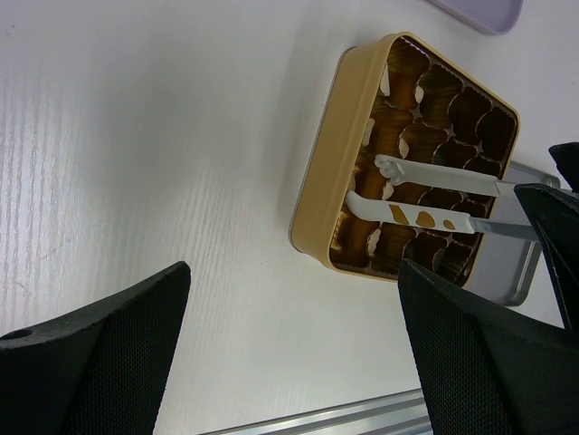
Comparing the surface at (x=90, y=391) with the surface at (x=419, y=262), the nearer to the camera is the surface at (x=90, y=391).
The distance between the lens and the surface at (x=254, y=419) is 12.9 in.
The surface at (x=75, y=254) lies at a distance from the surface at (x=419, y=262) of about 11.0 in.
